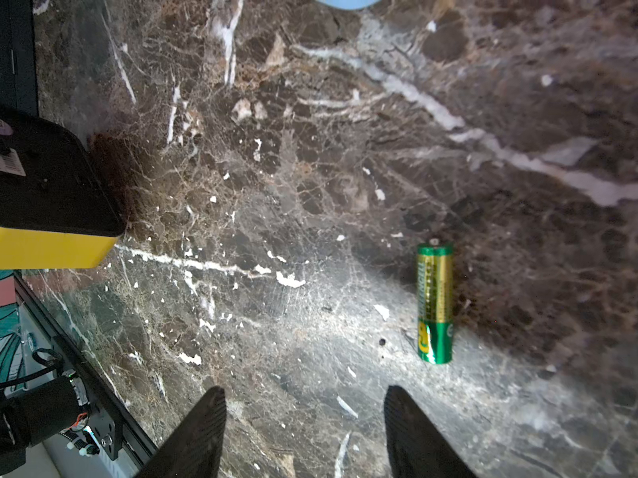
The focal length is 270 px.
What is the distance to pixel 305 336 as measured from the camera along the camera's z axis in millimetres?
163

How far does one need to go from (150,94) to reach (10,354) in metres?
0.69

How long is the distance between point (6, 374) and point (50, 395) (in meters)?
0.39

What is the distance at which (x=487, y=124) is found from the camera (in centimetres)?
10.9

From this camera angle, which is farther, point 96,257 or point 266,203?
point 96,257

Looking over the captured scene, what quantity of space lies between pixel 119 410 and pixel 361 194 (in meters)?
0.39

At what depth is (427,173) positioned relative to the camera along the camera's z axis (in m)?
0.12

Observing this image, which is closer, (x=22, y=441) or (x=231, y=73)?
(x=231, y=73)

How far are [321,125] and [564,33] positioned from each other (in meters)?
0.09

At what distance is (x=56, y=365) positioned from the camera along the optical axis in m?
0.34

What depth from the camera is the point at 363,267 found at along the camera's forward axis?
0.14 meters

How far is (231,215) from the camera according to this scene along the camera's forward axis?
0.594 ft

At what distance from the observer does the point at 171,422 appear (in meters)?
0.26

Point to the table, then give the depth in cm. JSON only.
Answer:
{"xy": [296, 166], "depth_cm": 15.2}

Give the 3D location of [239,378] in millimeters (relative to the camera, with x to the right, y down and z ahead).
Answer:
(-61, 99, 198)

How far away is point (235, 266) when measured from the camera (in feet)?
0.61

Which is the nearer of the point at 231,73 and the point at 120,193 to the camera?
the point at 231,73

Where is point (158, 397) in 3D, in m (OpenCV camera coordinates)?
(-0.166, 0.153, 0.262)
